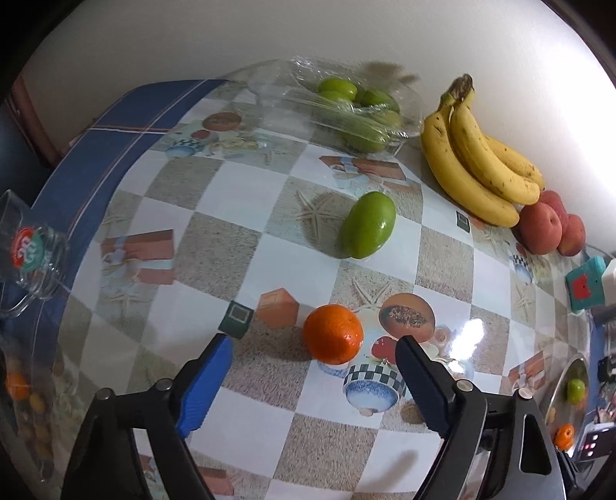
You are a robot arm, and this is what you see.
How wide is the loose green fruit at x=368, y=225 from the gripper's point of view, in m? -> 0.036 m
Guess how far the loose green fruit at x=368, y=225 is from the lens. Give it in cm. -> 16.6 cm
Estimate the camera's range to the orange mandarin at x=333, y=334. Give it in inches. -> 5.3 in
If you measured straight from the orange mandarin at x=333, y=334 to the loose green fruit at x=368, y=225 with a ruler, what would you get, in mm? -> 81 mm
